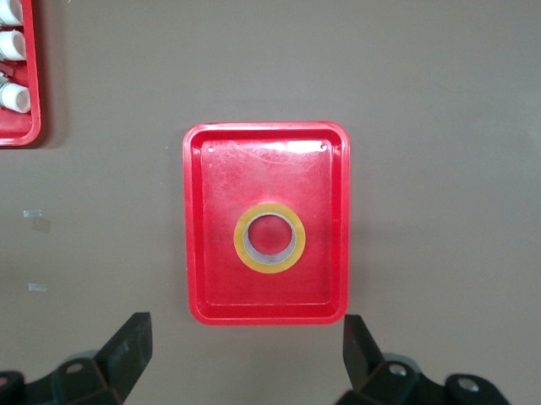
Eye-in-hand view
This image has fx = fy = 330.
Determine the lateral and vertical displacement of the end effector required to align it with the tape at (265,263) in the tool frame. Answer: right by 0.1 inches / down by 2.9 inches
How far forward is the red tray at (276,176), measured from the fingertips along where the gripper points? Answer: 15.5 inches
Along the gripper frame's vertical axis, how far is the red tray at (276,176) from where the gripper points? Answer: up by 2.4 inches
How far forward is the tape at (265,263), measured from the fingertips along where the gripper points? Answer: 13.6 inches
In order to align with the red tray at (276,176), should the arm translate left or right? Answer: right
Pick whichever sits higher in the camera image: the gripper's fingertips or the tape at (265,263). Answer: the tape at (265,263)
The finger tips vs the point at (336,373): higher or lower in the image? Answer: higher
